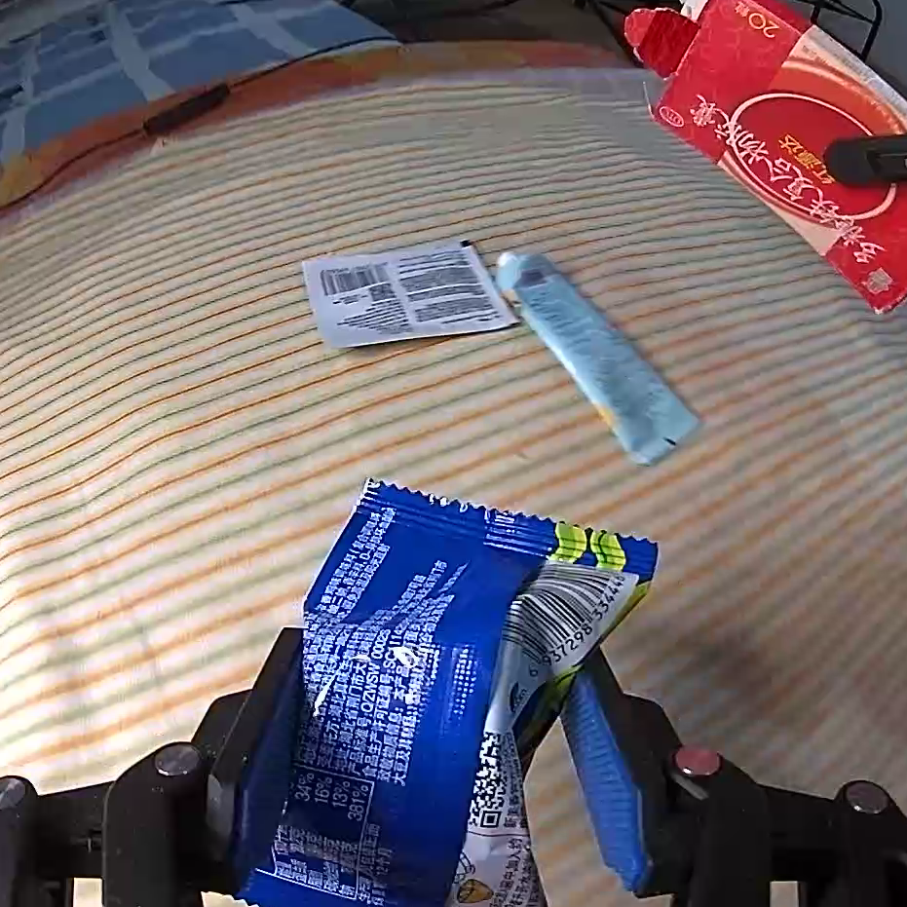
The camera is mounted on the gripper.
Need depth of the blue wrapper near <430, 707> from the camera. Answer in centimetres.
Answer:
9.3 centimetres
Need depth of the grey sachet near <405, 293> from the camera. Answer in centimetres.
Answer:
24.4 centimetres
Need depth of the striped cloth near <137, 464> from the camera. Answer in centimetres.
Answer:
20.2 centimetres
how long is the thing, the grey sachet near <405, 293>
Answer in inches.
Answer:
3.2 inches
